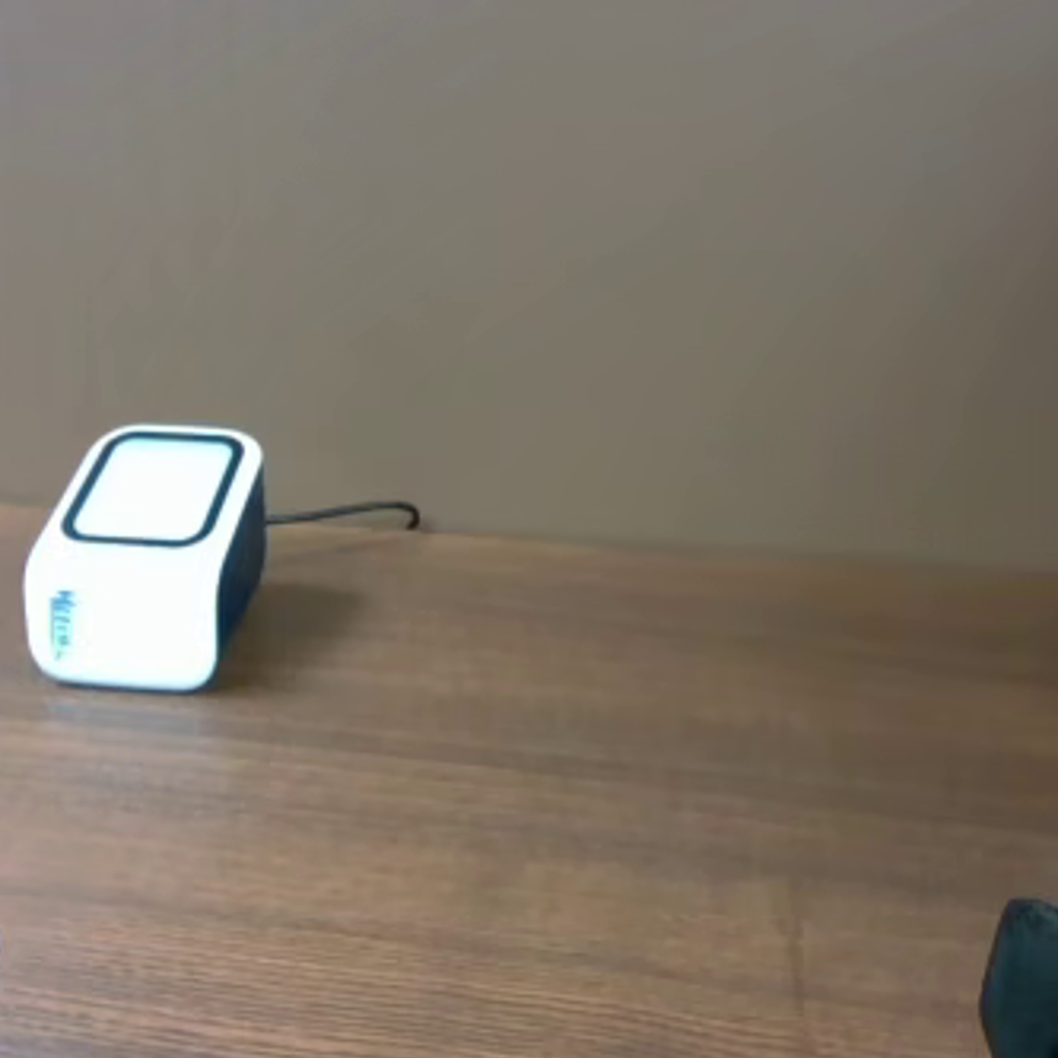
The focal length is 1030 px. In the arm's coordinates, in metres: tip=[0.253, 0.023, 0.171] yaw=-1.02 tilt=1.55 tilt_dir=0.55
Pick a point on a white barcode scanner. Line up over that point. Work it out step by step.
White barcode scanner: pixel (150, 551)
Where the gripper would land: below the picture
Error right in the picture ≈ -0.148 m
Error up in the picture ≈ 0.341 m
Picture right, in the arm's axes = (cos(yaw), sin(yaw)) = (cos(-1.02), sin(-1.02)) = (0.523, -0.852)
Picture up, in the arm's axes = (-sin(yaw), cos(yaw)) = (0.852, 0.523)
Move = error right × picture right + error up × picture up = -0.148 × (0.523, -0.852) + 0.341 × (0.852, 0.523) = (0.213, 0.304) m
Goal = tip + move = (0.253, 0.023) + (0.213, 0.304) = (0.466, 0.327) m
Length of the move = √(0.213² + 0.304²) = 0.371 m
Lined up before the move (within 0.02 m)? 0.371 ≥ 0.02, so no
